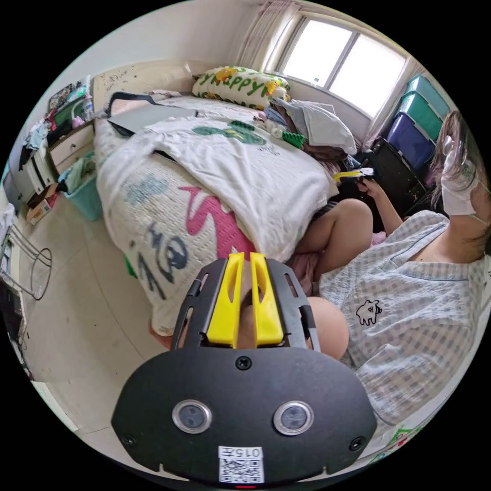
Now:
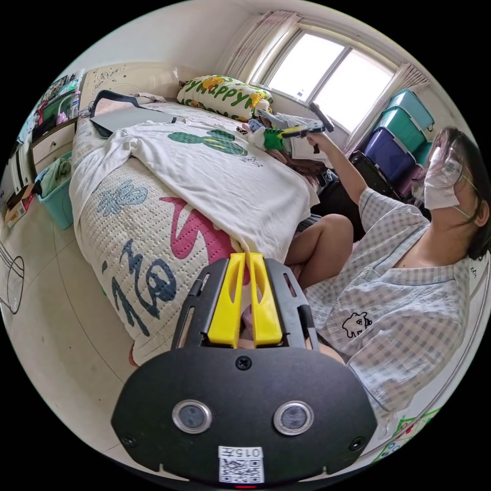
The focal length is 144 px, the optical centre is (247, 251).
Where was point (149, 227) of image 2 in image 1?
[169, 211]
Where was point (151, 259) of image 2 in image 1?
[170, 236]
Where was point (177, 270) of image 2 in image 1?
[190, 245]
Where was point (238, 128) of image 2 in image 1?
[254, 118]
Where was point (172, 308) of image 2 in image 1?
[183, 275]
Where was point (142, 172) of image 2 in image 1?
[165, 165]
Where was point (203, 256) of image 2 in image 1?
[212, 234]
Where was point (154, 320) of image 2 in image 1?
[169, 285]
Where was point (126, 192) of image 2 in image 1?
[149, 184]
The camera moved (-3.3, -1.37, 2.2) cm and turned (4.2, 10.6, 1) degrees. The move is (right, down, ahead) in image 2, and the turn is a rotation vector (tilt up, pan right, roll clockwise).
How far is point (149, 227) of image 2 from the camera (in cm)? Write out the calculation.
In image 1: (169, 211)
Lens distortion: too large to triangulate
Estimated depth ≈ 14.8 cm
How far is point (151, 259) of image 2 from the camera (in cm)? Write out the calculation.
In image 1: (170, 236)
Lens distortion: too large to triangulate
Estimated depth ≈ 13.2 cm
